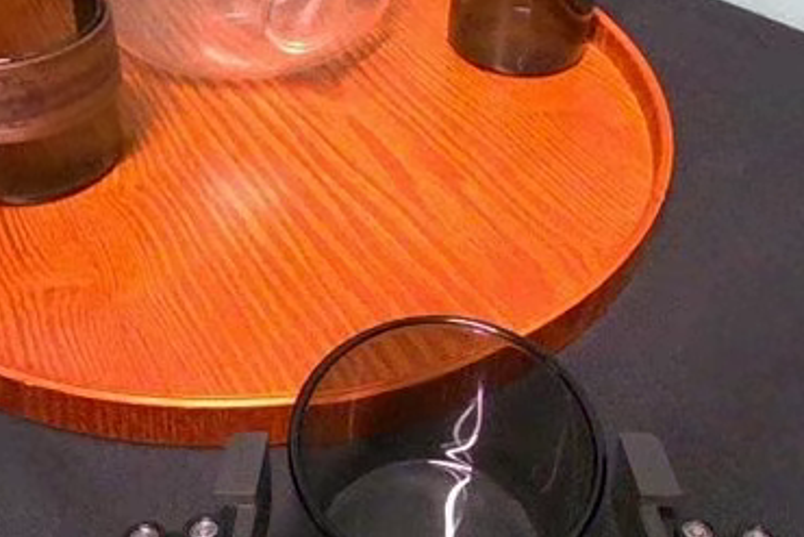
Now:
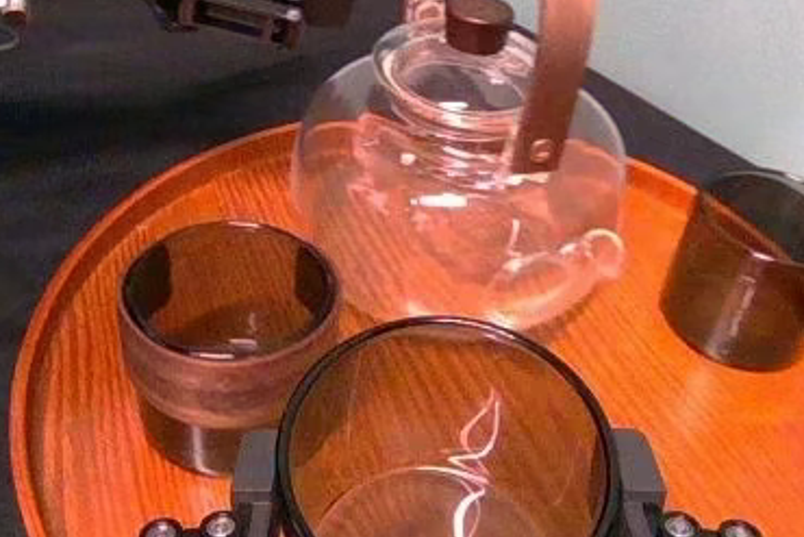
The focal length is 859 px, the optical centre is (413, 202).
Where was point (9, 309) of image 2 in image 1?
out of view
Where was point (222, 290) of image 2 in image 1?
[9, 48]
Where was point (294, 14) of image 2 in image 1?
out of view
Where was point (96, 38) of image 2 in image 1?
out of view
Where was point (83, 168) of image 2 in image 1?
out of view
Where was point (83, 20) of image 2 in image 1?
out of view
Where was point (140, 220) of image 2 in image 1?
out of view
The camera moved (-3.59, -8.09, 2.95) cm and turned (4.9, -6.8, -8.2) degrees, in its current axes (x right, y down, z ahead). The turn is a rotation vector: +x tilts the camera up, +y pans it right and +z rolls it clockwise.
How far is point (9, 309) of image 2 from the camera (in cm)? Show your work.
In image 1: out of view, so can't triangulate
Estimated depth ≈ 34.2 cm
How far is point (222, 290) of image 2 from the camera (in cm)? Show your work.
In image 1: (9, 48)
Lens distortion: small
With the camera's turn undone = (9, 48) rotated by (-4.9, 6.8, 8.2) degrees = (151, 82)
Parallax in y = 82 - 290 = -208 px
Pixels from centre = 82 - 202 = -120 px
Depth = (focal length * move down - pixels from centre * move ahead) / parallax = (859 * (-8.09) - (-120) * 2.95) / (-208) = (-6949.31 - (-354)) / (-208) = -6595.31 / (-208) = 31.7 cm
